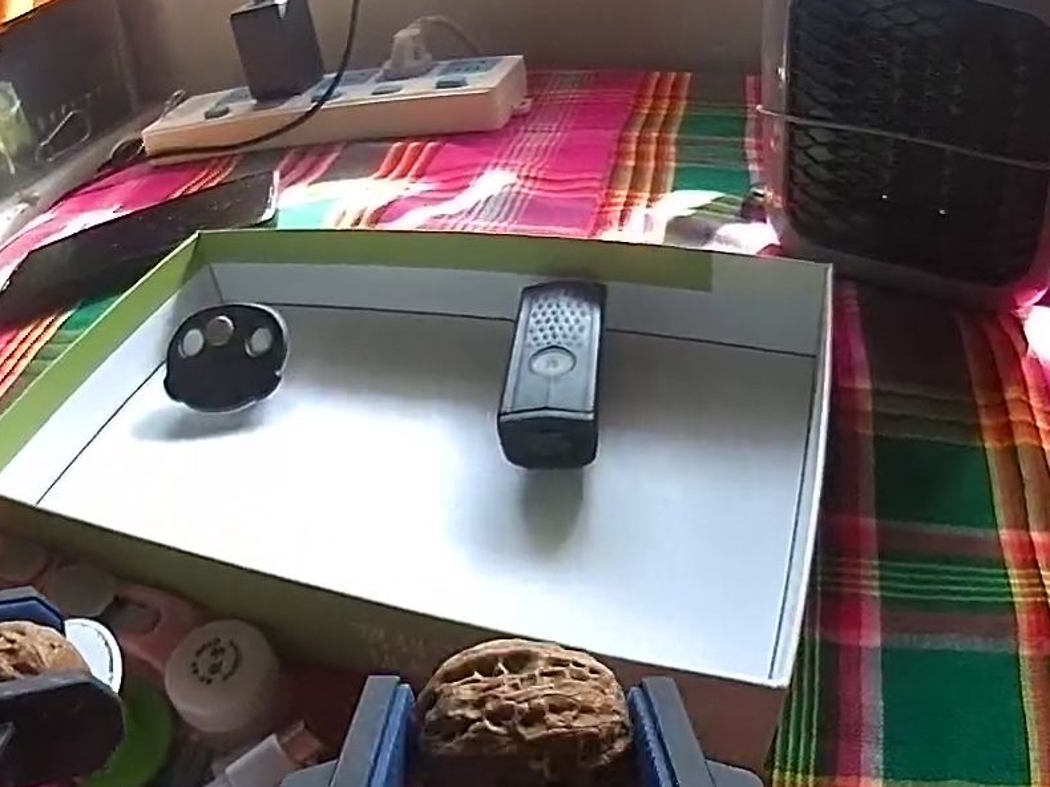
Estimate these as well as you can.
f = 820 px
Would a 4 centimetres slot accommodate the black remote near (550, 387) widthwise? Yes
